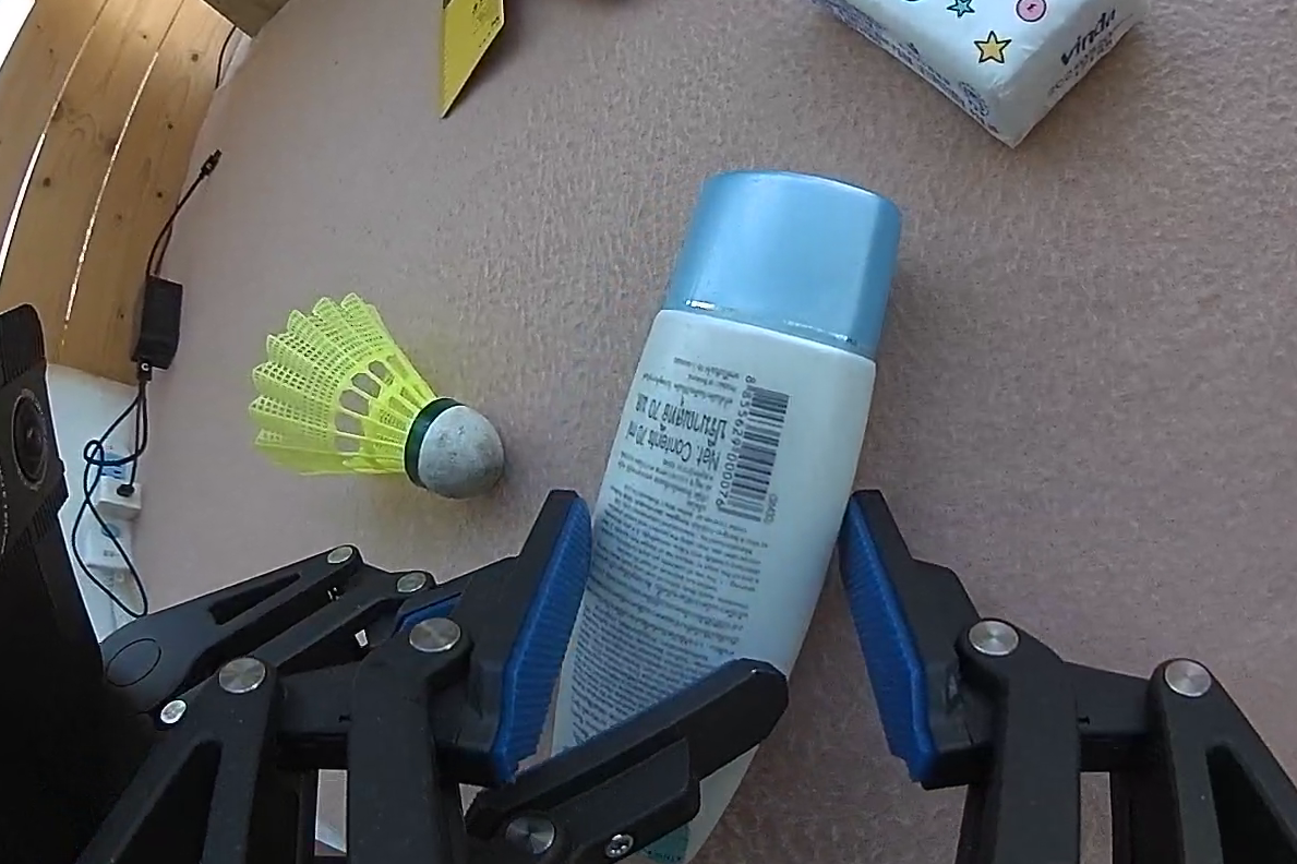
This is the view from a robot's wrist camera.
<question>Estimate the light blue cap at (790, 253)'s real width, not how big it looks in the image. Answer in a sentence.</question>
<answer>The real-world width of the light blue cap at (790, 253) is close to 3.8 cm.</answer>
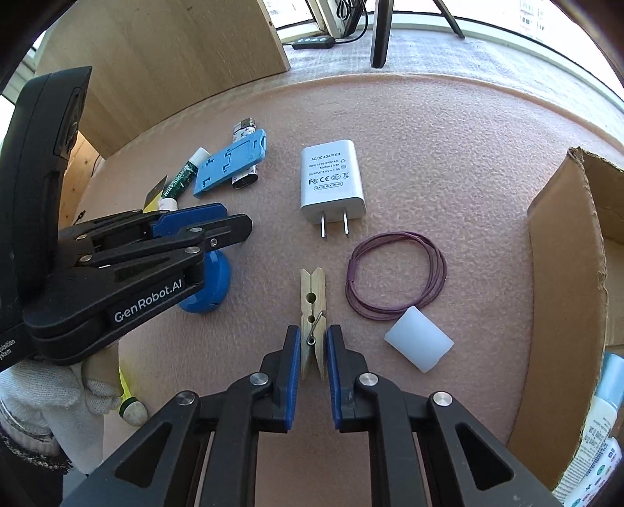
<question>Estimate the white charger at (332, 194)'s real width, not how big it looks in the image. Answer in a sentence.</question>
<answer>The real-world width of the white charger at (332, 194) is close to 3.4 cm.</answer>
